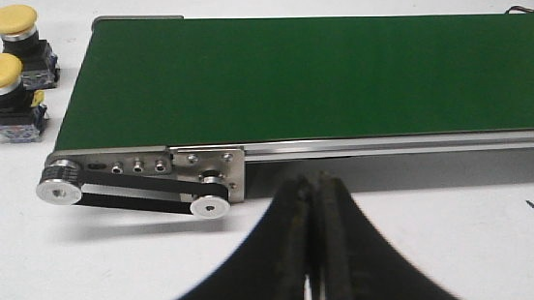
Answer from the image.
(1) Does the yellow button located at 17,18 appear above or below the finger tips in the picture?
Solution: above
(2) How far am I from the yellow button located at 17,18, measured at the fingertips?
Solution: 16.0 in
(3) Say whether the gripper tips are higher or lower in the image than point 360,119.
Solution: lower
